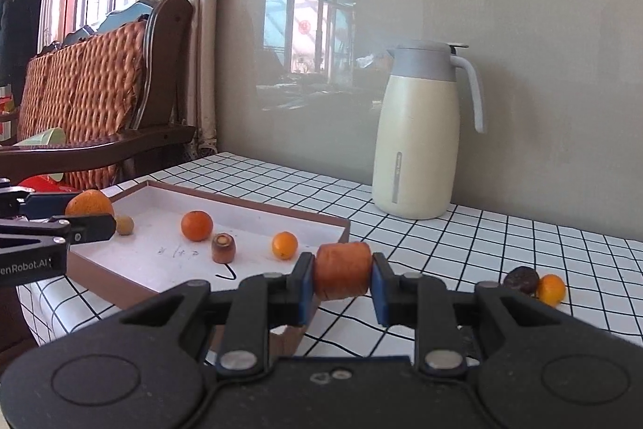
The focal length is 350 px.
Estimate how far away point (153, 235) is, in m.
0.423
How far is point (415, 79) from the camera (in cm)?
48.9
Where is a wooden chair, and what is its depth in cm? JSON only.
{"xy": [93, 104], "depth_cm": 81.6}
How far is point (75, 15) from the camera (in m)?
1.480
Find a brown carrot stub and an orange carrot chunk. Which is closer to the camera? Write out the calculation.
Brown carrot stub: pixel (222, 247), depth: about 37.7 cm
Orange carrot chunk: pixel (343, 269), depth: about 12.5 cm
Comparison: 12.5 < 37.7
Closer to the camera: orange carrot chunk
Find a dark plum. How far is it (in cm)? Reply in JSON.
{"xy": [521, 280], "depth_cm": 33.1}
